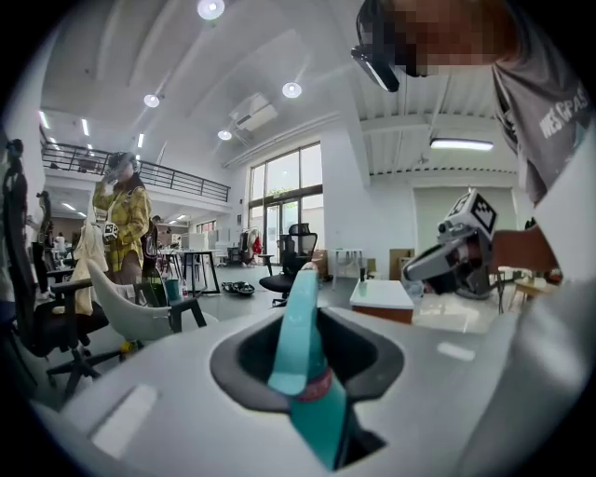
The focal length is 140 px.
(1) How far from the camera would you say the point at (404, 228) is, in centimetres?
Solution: 303 cm.
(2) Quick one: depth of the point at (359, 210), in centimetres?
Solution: 355 cm.
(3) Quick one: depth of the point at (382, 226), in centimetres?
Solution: 328 cm.
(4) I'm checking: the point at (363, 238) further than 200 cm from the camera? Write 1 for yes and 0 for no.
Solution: 1
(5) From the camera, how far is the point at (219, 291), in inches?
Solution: 84 in.
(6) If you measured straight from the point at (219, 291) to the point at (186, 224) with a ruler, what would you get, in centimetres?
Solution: 802 cm.
